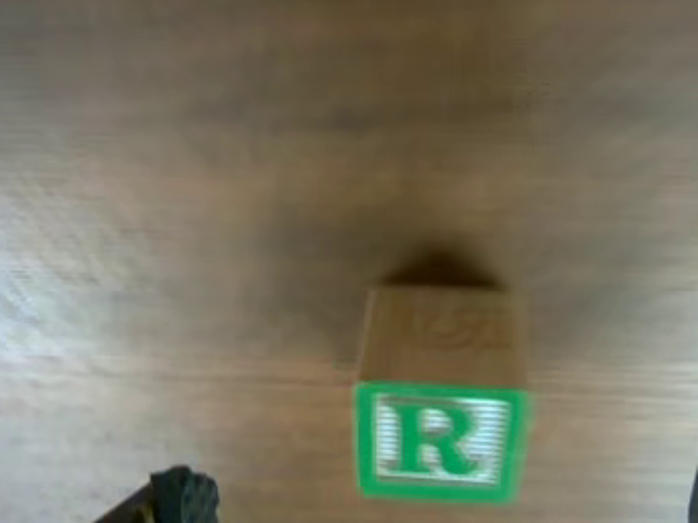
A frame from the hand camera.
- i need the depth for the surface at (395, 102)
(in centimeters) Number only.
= 12.1
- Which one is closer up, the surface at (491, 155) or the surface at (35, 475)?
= surface at (491, 155)
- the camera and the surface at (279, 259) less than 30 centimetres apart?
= Yes
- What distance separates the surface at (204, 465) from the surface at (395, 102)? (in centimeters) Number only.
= 11.2
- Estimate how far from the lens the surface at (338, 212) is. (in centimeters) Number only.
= 13.5
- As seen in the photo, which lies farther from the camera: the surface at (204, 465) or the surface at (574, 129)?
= surface at (204, 465)
